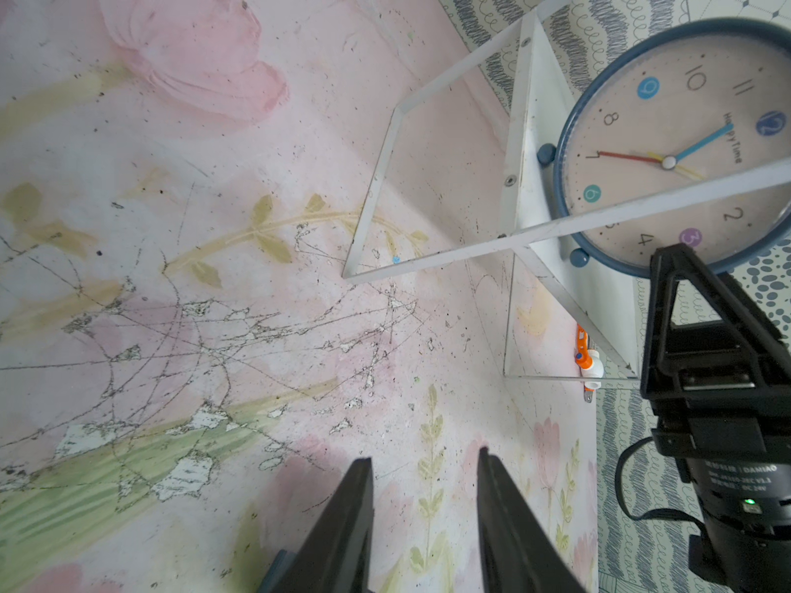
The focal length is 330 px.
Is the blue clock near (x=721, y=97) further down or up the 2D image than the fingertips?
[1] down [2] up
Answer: 2
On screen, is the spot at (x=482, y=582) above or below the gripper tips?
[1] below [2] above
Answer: 1
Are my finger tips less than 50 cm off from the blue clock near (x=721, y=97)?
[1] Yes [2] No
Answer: 1
